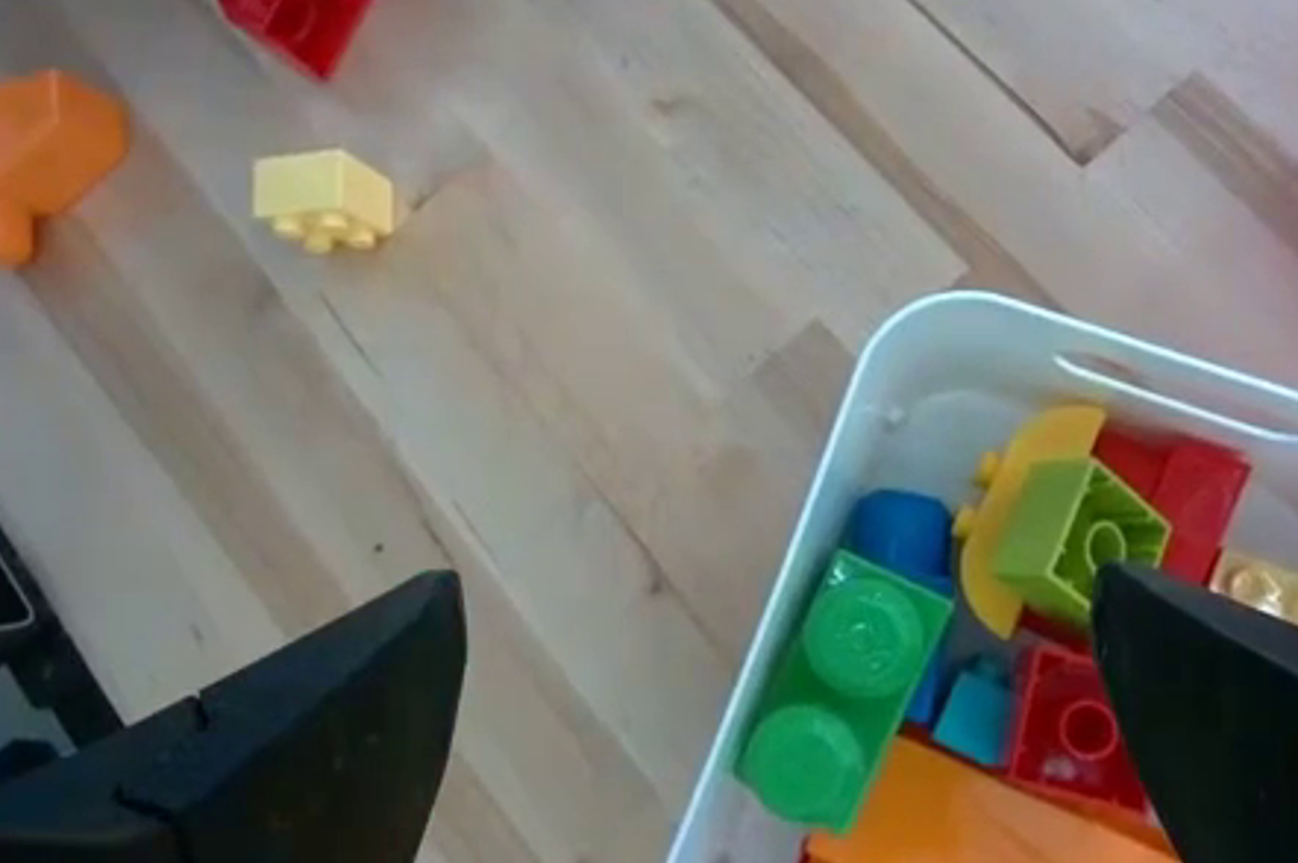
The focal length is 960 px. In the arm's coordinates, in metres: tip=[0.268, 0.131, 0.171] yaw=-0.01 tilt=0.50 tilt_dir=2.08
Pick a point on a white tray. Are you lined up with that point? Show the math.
White tray: at (955, 365)
Going straight down, the gripper lands at: (897, 576)
Offset right in the picture ≈ 0.013 m
Offset up in the picture ≈ 0.056 m
Picture right, in the arm's axes = (cos(yaw), sin(yaw)) = (cos(-0.01), sin(-0.01)) = (1.000, -0.010)
Picture up, in the arm's axes = (-sin(yaw), cos(yaw)) = (0.010, 1.000)
Move = offset right × picture right + offset up × picture up = 0.013 × (1.000, -0.010) + 0.056 × (0.010, 1.000) = (0.014, 0.056) m
Goal = tip + move = (0.268, 0.131) + (0.014, 0.056) = (0.282, 0.187) m
Length of the move = √(0.014² + 0.056²) = 0.058 m
Lined up (within 0.02 m)? 0.058 ≥ 0.02, so no
